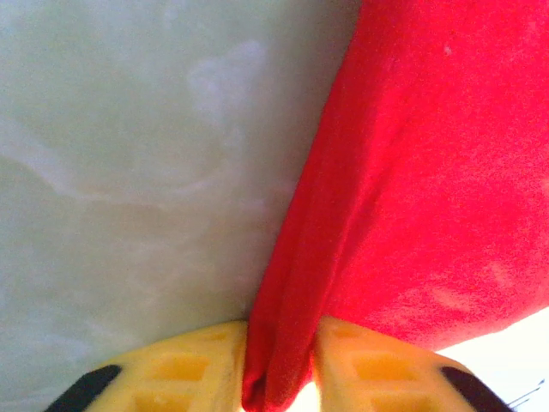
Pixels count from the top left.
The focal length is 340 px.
* **viewer distance to the red cloth at x=429, y=172 (cm):** 9
* **depth of point x=488, y=286 (cm):** 13
* **depth to point x=217, y=22 (cm):** 5
* **depth difference (point x=523, y=250 farther than point x=431, y=180) (cm):** 4
* **true distance point x=217, y=22 to the red cloth at x=429, y=172 (cm):** 6
* **point x=365, y=152 camera distance (cm):** 7
